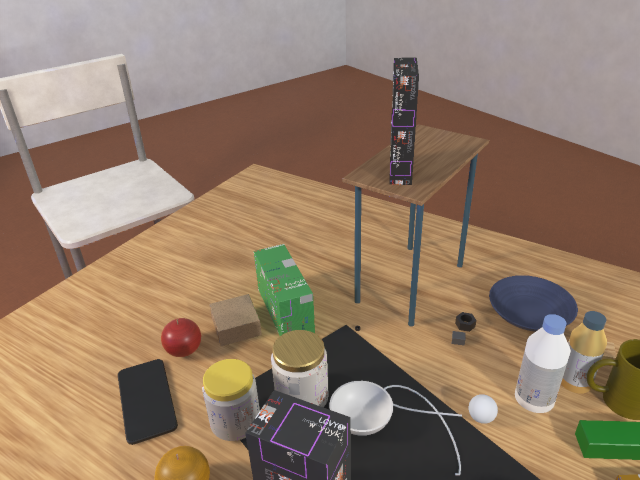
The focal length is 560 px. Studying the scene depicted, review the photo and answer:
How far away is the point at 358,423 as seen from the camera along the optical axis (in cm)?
85.7

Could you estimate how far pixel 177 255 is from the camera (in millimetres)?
1258

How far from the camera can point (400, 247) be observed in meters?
1.255

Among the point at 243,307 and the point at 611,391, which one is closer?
the point at 611,391

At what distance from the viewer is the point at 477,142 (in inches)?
40.74

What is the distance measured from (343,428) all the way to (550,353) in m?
0.350

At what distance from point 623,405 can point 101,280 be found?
100.4 centimetres

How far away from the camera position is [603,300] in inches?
42.62

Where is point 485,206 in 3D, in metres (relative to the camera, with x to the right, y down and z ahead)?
(0.782, -0.158, 2.629)

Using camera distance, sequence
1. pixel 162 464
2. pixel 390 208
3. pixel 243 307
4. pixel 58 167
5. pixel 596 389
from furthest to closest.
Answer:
pixel 58 167, pixel 390 208, pixel 243 307, pixel 596 389, pixel 162 464

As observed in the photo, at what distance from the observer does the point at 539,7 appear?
305.1cm

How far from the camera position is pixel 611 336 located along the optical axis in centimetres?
100.1

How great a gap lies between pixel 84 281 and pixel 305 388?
0.614m

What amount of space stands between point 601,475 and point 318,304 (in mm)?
550

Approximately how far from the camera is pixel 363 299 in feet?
3.640

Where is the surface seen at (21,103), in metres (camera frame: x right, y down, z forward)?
(-0.950, -0.435, 1.773)

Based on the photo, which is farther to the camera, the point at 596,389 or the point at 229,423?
the point at 596,389
